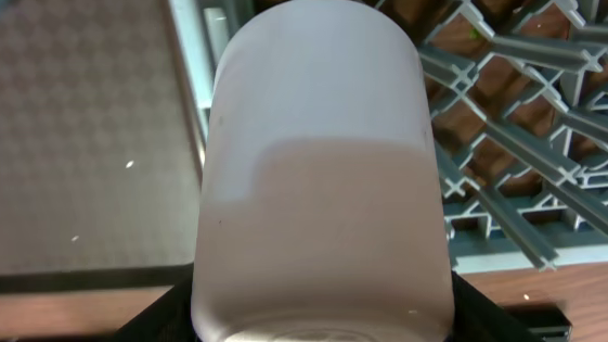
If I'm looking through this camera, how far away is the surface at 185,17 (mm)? 132 mm
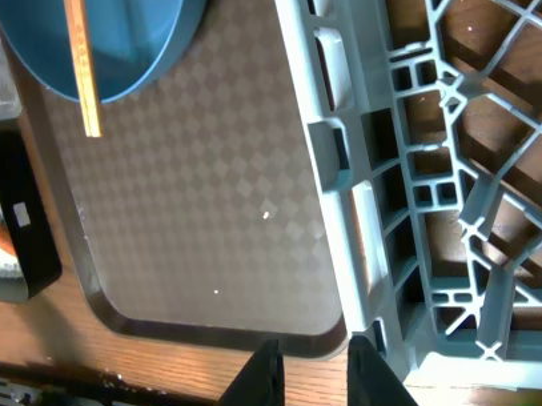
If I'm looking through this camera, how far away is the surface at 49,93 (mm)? 414 mm
